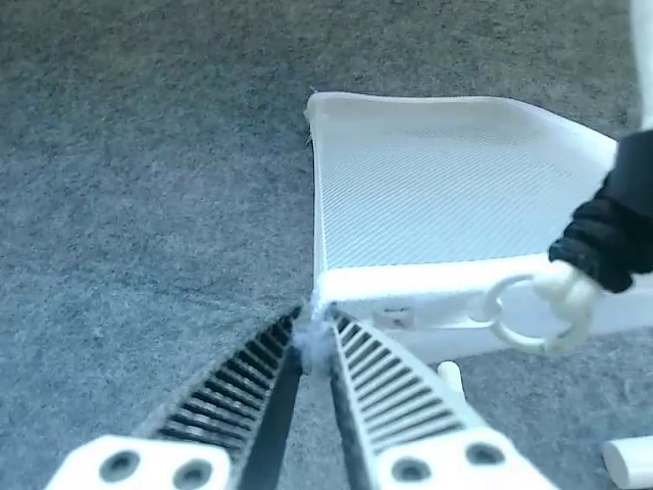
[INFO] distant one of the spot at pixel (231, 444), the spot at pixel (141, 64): spot at pixel (141, 64)
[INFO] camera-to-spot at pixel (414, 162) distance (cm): 28.4
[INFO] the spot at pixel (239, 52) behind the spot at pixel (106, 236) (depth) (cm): 5.7
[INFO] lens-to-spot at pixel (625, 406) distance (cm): 22.0
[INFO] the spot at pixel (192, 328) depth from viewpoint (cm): 25.3
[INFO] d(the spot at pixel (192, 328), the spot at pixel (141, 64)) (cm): 20.9
